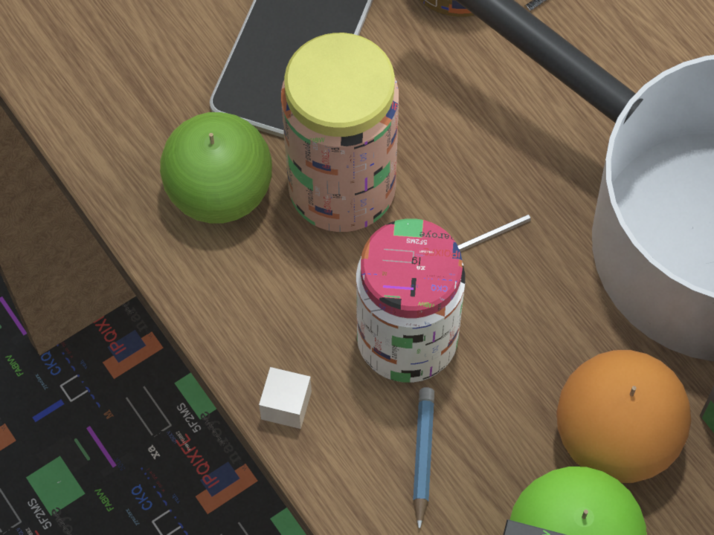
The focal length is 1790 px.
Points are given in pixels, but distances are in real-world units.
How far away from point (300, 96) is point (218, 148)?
91 millimetres

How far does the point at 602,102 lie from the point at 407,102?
0.158 m

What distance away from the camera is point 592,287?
1144 millimetres

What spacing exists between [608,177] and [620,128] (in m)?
0.043

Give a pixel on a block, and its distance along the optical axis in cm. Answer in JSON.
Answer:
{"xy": [285, 397], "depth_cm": 108.6}

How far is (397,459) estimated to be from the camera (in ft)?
3.594

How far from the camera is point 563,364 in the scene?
44.15 inches

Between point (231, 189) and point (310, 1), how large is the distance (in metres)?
0.180

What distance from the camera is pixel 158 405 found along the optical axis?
2038 mm

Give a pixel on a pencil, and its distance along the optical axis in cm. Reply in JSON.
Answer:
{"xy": [423, 452], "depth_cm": 108.8}

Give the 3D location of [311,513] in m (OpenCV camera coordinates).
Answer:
(-0.028, 0.149, 1.081)

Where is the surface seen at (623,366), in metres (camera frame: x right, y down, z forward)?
(0.156, 0.058, 1.046)

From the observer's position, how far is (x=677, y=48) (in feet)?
3.999

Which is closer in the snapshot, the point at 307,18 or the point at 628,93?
the point at 628,93

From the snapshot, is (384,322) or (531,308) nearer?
(384,322)

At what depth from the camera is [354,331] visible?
113.2cm

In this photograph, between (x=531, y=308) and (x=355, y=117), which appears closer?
(x=355, y=117)

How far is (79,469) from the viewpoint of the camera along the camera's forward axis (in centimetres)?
200.6

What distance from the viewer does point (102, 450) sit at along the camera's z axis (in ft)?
6.611
